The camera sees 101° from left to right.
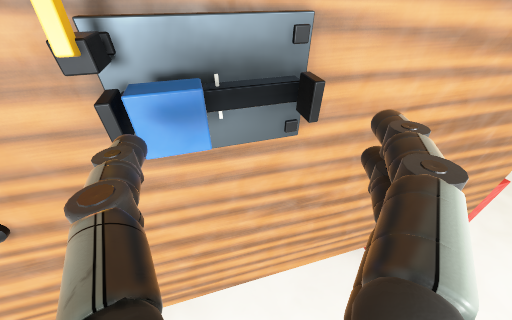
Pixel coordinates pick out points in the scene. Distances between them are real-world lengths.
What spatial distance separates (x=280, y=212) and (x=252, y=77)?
0.29 meters

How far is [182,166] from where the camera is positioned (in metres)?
0.31

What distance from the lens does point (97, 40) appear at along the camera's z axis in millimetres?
173

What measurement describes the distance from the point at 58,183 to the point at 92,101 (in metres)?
0.13

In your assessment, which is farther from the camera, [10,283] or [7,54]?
[10,283]

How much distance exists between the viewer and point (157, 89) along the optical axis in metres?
0.17

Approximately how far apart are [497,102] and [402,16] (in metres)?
0.34

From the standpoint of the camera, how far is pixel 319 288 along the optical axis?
3.957 feet

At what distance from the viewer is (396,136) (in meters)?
0.09

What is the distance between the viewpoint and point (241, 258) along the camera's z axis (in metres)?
0.51

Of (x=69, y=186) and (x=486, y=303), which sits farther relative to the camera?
(x=486, y=303)

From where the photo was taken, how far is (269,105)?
10.59 inches

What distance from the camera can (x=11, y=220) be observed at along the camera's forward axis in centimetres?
28.4

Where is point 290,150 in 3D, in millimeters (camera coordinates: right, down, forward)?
(56, -15, 345)

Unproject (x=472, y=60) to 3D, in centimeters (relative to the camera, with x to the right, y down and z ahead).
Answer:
(34.2, -15.7, 33.6)

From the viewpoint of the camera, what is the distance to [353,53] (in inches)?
10.79

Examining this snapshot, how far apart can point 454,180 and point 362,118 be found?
1.031 ft

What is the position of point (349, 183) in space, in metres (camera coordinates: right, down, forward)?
(0.196, 0.049, 0.446)

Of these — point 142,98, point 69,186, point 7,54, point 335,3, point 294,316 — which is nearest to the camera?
point 142,98

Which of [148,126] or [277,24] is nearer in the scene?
[148,126]

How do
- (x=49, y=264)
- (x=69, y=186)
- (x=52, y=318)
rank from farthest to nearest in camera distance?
(x=52, y=318)
(x=49, y=264)
(x=69, y=186)

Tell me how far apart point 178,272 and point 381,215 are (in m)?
0.52

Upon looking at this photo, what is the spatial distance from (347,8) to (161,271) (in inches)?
21.68
